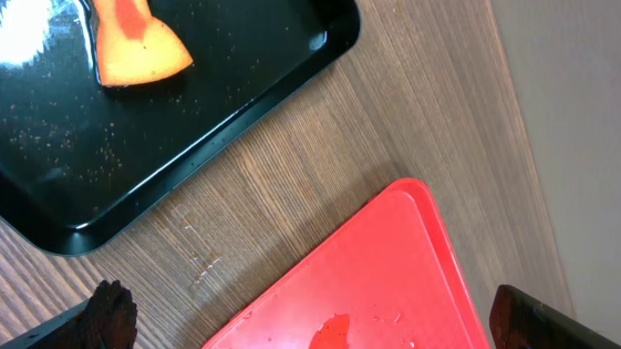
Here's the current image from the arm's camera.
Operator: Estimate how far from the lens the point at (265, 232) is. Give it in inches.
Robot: ~11.9 in
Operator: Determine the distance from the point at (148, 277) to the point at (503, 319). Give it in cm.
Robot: ~23.9 cm
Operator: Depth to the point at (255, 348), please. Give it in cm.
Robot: ~30.4 cm
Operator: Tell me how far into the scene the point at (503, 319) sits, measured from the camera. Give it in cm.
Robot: ~8.8 cm
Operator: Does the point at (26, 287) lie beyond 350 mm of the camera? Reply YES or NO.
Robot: NO
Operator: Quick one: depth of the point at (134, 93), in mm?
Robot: ~242 mm
